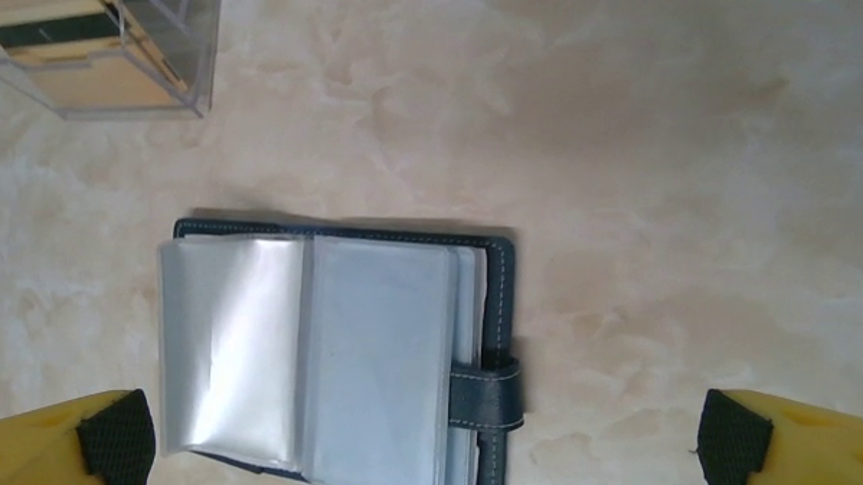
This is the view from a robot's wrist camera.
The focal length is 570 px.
<question>Can you tell how far the pale sleeves is from the camera?
A. 22 cm
B. 13 cm
C. 8 cm</question>
<answer>A</answer>
<question>Should you shift left or right to be lined up with the pale sleeves?
A. right
B. left</question>
<answer>B</answer>
